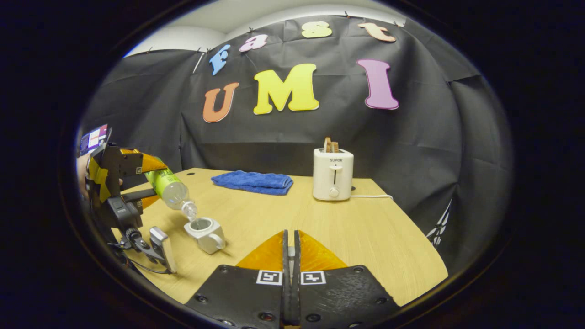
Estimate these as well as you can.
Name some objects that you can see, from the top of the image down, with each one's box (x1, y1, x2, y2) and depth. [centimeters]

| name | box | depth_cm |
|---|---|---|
| pink letter | [357, 59, 399, 110] | 43.8 |
| yellow letter | [253, 64, 319, 115] | 58.3 |
| orange letter | [202, 83, 239, 123] | 79.5 |
| white toaster | [313, 149, 354, 201] | 40.5 |
| blue towel | [211, 170, 293, 195] | 52.5 |
| white mug | [184, 217, 226, 254] | 18.1 |

